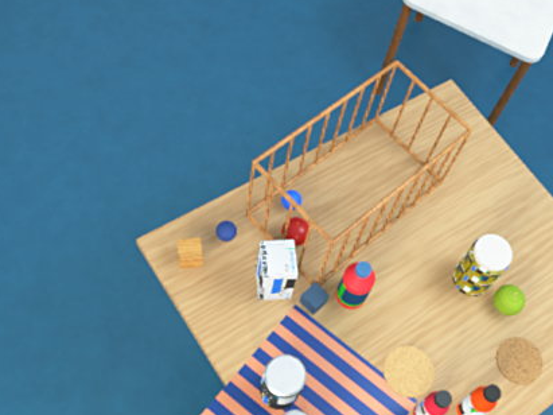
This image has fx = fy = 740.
Question: I need to know if the box near (276, 270) is closer than 300 centimeters to the camera. True or false?
Answer: true

Question: How far from the camera would you say the coaster near (520, 360) is? Tell me briefly.
Answer: Its depth is about 146 centimeters.

Question: Out of the bottle near (478, 403) and the point at (491, 298), which one is the farther away? Tell me briefly.
Answer: It would be the point at (491, 298).

Question: How far away from the viewer does the point at (311, 279) sit? Tell me briefly.
Answer: About 149 centimeters from the camera.

Question: Quick one: depth of the point at (495, 399)? Tell me briefly.
Answer: About 128 centimeters.

Question: What's the distance from my viewpoint to the point at (276, 404)? Tell me briefly.
Answer: 134 centimeters or so.

Question: What's the camera depth reading for the point at (357, 89)? Tell me briefly.
Answer: It's 147 centimeters away.

